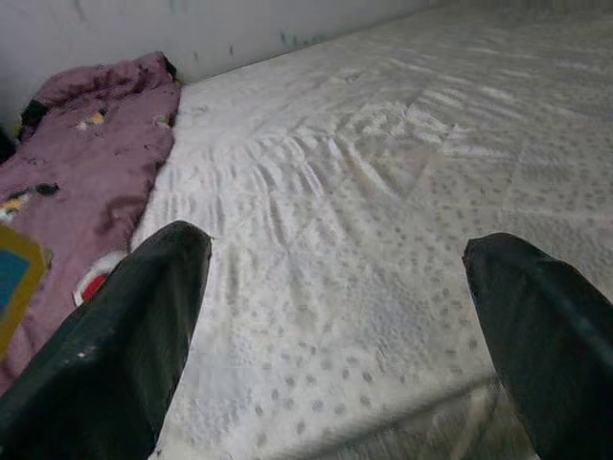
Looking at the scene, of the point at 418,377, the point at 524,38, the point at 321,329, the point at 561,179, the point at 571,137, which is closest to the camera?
the point at 418,377

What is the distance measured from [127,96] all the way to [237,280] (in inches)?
41.98

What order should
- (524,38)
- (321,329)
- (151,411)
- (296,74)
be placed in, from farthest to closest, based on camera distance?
(296,74), (524,38), (321,329), (151,411)

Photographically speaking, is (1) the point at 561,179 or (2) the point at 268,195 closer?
(1) the point at 561,179

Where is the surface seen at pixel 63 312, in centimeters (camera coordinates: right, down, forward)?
(-24.6, 8.7, 39.4)

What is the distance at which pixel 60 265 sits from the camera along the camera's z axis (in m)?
0.470

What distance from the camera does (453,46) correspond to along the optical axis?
3.090 feet

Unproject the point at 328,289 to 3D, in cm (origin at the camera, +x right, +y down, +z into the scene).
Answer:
(2.0, 5.9, 36.6)

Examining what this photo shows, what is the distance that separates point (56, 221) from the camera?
593 millimetres

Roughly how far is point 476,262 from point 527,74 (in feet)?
2.363

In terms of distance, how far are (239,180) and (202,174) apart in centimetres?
9.4

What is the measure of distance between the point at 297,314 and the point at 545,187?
0.289m

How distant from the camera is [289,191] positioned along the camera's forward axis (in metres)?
0.541

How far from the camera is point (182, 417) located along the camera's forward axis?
29.6 centimetres

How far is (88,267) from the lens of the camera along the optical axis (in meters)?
0.447

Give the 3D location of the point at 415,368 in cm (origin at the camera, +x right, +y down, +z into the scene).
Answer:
(7.7, 10.2, 28.0)

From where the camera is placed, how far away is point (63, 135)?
103.6 cm

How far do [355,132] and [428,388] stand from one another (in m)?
0.466

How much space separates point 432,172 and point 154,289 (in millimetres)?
462

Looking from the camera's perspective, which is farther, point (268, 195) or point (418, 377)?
point (268, 195)

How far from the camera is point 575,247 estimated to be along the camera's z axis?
0.331 m

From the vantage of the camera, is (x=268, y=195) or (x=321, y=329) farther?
(x=268, y=195)

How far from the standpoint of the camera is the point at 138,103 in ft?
3.694
